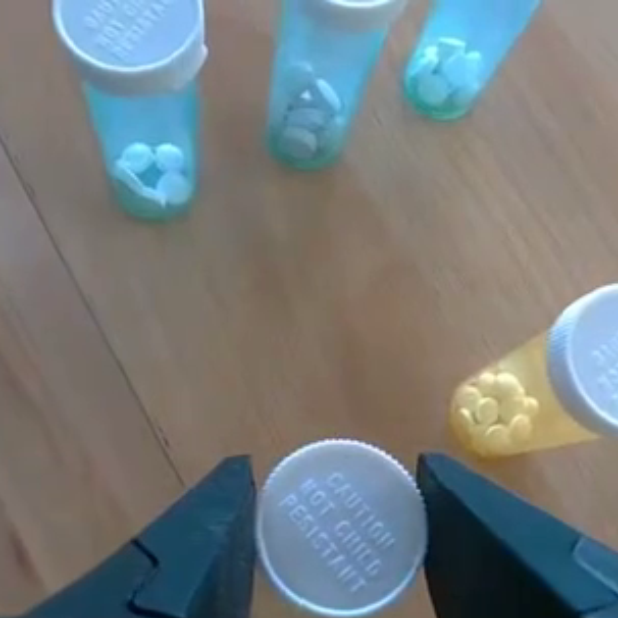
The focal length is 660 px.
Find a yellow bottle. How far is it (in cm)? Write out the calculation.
Location: (606, 378)
Edge pixels: (543, 332), (613, 438)
Apparent span = √((613 - 543)² + (438 - 332)²) = 127 px
Actual span ≈ 2.1 cm
Depth = focal length · actual span / apparent span = 660 · 2.1 / 127 = 10.9 cm
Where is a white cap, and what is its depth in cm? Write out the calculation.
Location: (339, 512)
Edge pixels: (340, 439), (340, 616)
Apparent span = 616 - 439 = 177 px
Actual span ≈ 2.6 cm
Depth = focal length · actual span / apparent span = 660 · 2.6 / 177 = 9.7 cm
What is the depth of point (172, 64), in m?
0.121
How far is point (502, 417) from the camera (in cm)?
15.5
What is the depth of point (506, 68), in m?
0.198
